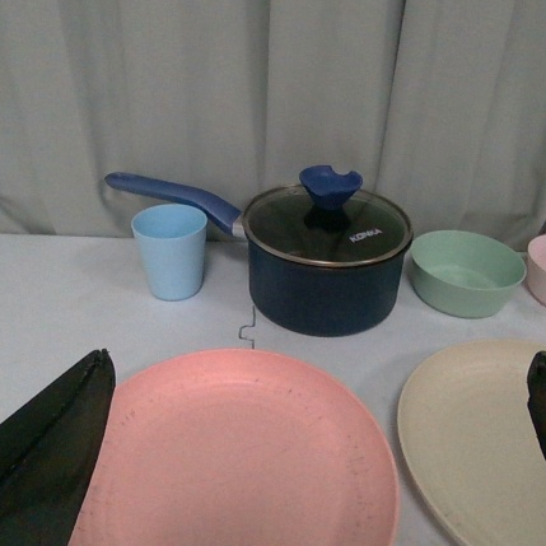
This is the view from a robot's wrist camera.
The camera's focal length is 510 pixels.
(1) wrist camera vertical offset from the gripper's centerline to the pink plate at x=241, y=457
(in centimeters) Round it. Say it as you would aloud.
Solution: twenty-six centimetres down
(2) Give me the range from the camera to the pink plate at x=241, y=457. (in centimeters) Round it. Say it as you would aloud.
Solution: thirty-eight centimetres
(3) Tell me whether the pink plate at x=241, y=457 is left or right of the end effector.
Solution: left
